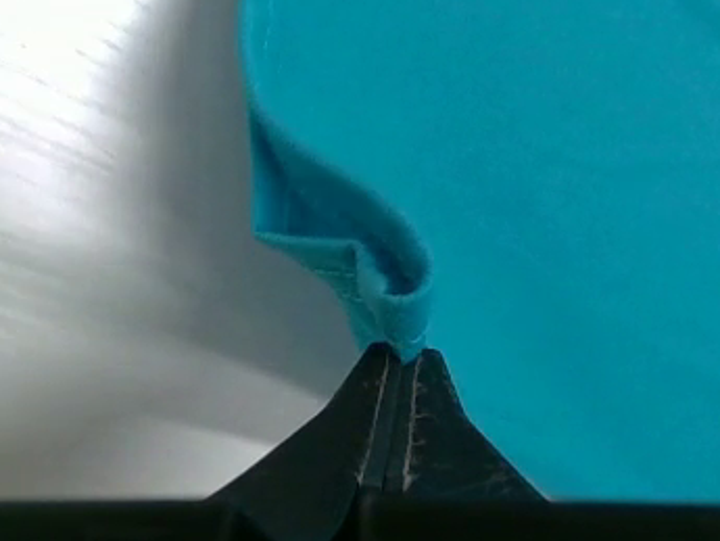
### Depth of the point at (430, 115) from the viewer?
Roughly 212 millimetres.

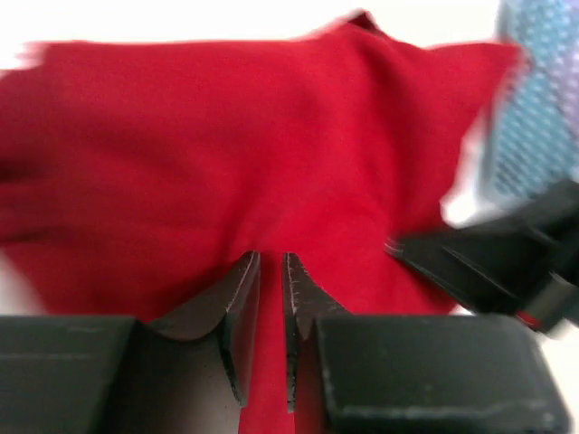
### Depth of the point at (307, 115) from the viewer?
Roughly 165 millimetres.

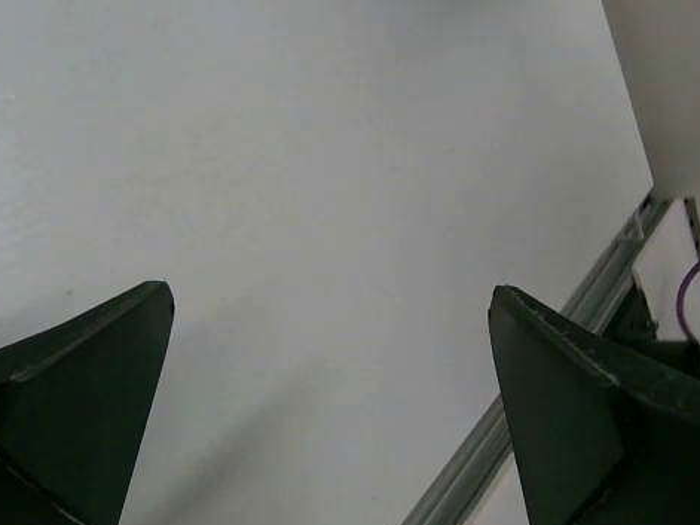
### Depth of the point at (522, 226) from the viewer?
Roughly 421 millimetres.

